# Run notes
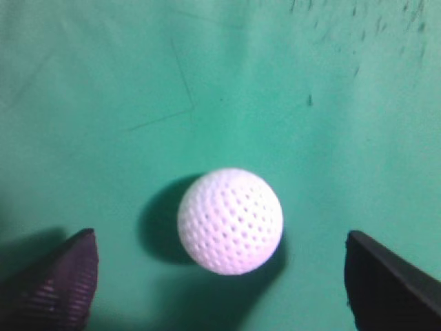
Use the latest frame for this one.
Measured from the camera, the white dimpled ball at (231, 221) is 4.8 inches away.
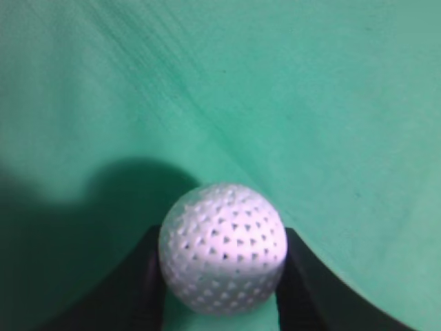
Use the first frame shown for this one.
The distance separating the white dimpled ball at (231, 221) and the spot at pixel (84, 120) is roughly 3.0 inches.
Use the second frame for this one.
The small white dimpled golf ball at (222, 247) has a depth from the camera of 3.6 inches.
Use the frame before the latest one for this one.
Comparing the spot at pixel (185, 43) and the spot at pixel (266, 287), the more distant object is the spot at pixel (266, 287).
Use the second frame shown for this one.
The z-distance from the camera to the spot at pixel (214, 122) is 6.0 inches.
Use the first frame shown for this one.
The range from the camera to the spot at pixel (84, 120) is 5.7 inches.
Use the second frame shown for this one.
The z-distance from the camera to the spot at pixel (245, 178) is 6.0 inches.
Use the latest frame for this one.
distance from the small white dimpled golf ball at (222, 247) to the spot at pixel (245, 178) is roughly 2.4 inches
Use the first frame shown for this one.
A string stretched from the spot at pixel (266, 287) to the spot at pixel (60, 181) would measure 4.2 inches.
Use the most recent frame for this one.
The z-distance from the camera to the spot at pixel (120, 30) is 6.2 inches.
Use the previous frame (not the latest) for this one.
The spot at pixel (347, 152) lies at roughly 5.7 inches from the camera.
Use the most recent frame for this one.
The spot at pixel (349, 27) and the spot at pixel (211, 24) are 2.4 inches apart.
